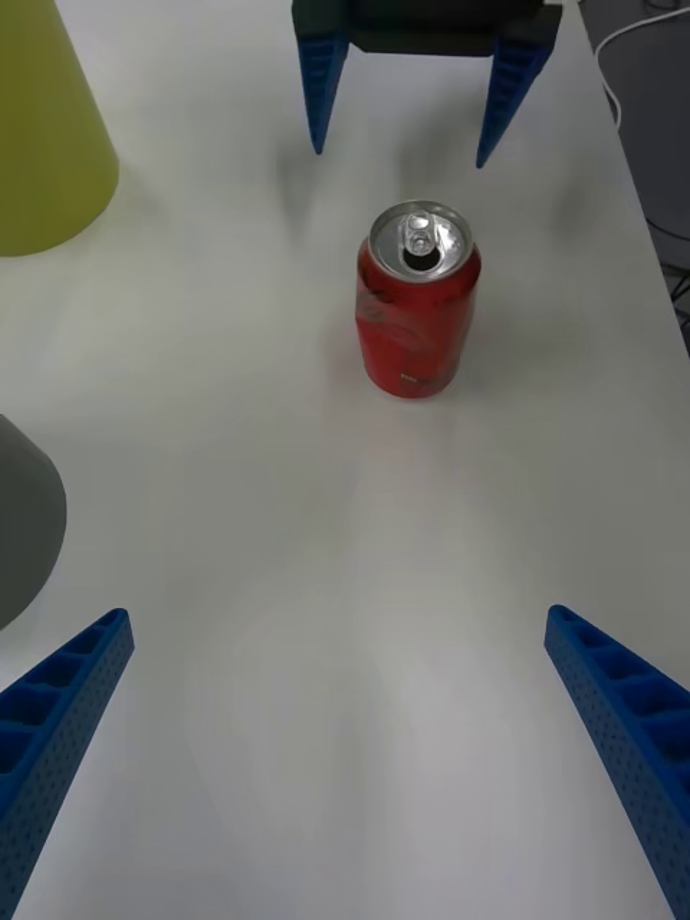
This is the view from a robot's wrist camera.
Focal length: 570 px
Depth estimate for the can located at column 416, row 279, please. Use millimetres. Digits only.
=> 267
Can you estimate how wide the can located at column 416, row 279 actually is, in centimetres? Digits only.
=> 6.1
